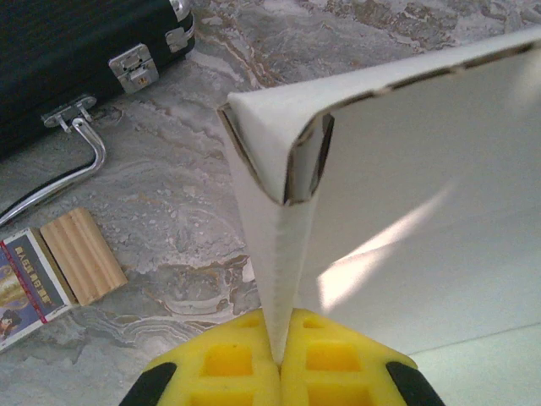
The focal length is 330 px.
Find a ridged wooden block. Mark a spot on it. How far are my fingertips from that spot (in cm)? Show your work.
Where the fingertips would meet: at (279, 328), depth ≈ 9.3 cm
Ridged wooden block: at (85, 255), depth ≈ 21.7 cm
Ahead = object depth - fingertip depth = 21.7 - 9.3 = 12.4 cm
Right of the fingertips ≈ -12.6 cm
Down from the fingertips ≈ -0.1 cm
Straight-line distance = √(ahead² + right² + down²) = √(12.4² + (-12.6)² + (-0.1)²) = 17.7 cm
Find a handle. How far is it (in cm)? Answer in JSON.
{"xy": [71, 178], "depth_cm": 23.0}
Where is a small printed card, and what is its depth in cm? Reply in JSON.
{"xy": [25, 283], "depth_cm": 20.7}
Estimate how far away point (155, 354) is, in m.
0.23
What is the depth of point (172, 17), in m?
0.21
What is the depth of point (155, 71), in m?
0.23
